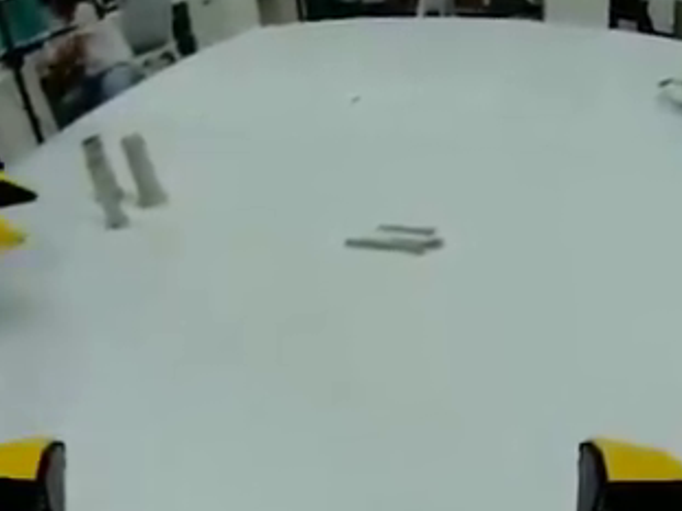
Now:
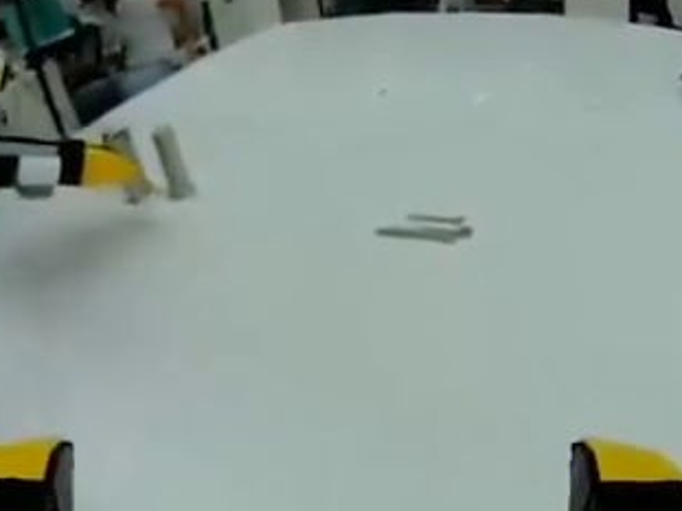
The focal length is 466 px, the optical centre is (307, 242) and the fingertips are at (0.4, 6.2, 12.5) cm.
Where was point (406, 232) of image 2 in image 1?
[377, 243]
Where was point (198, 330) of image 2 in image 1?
[169, 340]
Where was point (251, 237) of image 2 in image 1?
[221, 247]
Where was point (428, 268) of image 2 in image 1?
[403, 278]
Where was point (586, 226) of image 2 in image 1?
[562, 236]
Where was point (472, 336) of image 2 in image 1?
[445, 349]
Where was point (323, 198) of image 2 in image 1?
[295, 207]
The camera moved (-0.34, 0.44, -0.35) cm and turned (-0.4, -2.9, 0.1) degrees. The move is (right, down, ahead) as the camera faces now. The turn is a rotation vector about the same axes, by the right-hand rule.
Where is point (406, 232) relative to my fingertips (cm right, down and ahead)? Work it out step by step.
Match in image 1: (377, 243)
Lens distortion: small
Without the rotation = (377, 243) rotated by (0.4, 2.9, -0.1) degrees = (401, 240)
Parallax in y = 240 - 232 = 8 px, too small to triangulate
Depth by eye ≈ 30.3 cm
Right of the camera ≈ 6.6 cm
Down from the camera ≈ -0.7 cm
Offset = (right, down, depth) - fingertips = (6.6, -0.7, 30.3) - (0.4, 6.2, 12.5) = (6.2, -6.9, 17.8) cm
Would the fingertips close on that exact spot? no
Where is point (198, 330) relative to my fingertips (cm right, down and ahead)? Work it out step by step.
Match in image 1: (169, 340)
Lens distortion: small
Without the rotation = (169, 340) rotated by (0.4, 2.9, -0.1) degrees = (195, 336)
Parallax in y = 336 - 330 = 6 px, too small to triangulate
Depth by eye ≈ 26.4 cm
Right of the camera ≈ -6.4 cm
Down from the camera ≈ 5.1 cm
Offset = (right, down, depth) - fingertips = (-6.4, 5.1, 26.4) - (0.4, 6.2, 12.5) = (-6.8, -1.1, 13.9) cm
Would the fingertips close on that exact spot? no
